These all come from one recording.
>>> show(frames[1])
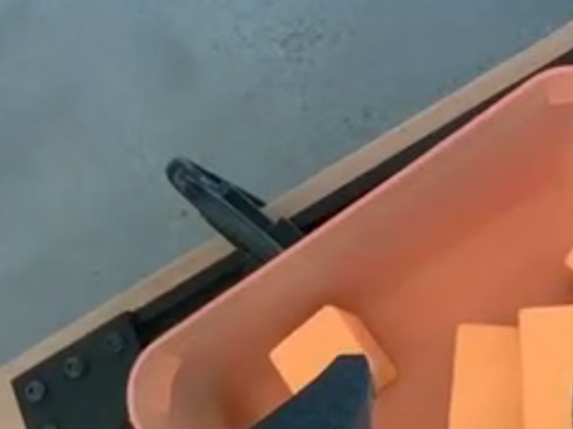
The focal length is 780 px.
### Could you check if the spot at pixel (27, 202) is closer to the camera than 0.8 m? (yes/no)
no

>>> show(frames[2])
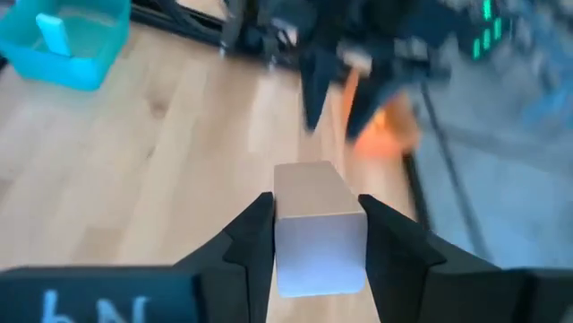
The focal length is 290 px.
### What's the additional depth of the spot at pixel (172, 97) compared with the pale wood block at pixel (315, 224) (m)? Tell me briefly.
Approximately 0.42 m.

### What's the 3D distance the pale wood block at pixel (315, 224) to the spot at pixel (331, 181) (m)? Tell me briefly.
0.03 m or so.

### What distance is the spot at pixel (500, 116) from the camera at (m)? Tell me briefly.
The spot at pixel (500, 116) sits about 2.64 m away.

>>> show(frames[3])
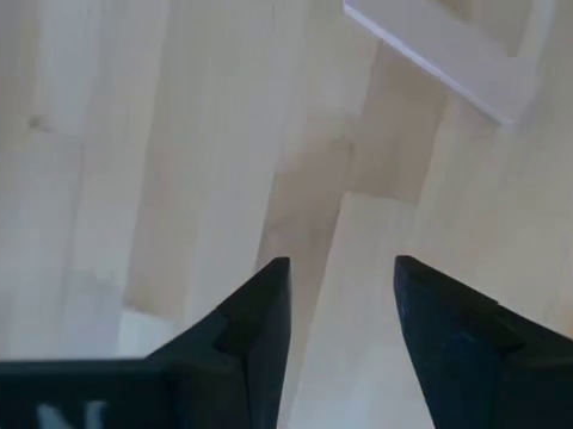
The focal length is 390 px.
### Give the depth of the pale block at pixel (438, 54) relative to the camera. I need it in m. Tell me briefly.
The camera is 0.23 m from the pale block at pixel (438, 54).

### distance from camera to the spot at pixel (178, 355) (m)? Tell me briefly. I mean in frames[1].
About 0.26 m from the camera.

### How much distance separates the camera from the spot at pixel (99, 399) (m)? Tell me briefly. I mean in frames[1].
Approximately 0.31 m.

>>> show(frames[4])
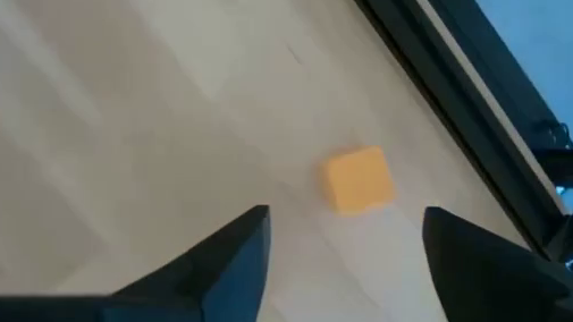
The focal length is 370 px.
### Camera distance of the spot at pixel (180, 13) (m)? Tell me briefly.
Depth: 0.21 m.

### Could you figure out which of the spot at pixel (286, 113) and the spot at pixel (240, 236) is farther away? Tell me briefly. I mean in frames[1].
That would be the spot at pixel (286, 113).

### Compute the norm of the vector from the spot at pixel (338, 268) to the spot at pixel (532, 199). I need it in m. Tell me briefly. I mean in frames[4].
Somewhere around 0.12 m.

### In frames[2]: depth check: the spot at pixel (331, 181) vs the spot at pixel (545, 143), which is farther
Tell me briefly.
The spot at pixel (545, 143) is further away.

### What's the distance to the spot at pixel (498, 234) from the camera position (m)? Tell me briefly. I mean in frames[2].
Roughly 1.84 m from the viewpoint.

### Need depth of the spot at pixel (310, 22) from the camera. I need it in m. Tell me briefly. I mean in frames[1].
It's roughly 1.28 m from the lens.

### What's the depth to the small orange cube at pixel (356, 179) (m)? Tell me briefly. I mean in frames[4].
About 0.18 m from the camera.

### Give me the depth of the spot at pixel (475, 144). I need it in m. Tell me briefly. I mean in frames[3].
The camera is 0.23 m from the spot at pixel (475, 144).

